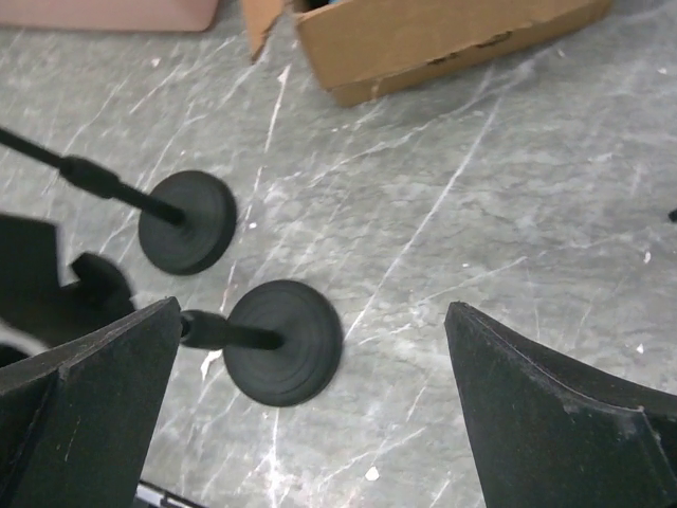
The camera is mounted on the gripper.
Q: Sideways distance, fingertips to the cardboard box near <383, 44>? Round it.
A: 0.05m to the right, roughly.
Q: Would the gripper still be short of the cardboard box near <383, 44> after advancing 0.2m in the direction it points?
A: Yes
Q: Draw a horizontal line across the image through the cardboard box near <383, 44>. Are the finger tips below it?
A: Yes.
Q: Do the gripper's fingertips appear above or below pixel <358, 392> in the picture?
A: The gripper's fingertips appear above pixel <358, 392> in the picture.
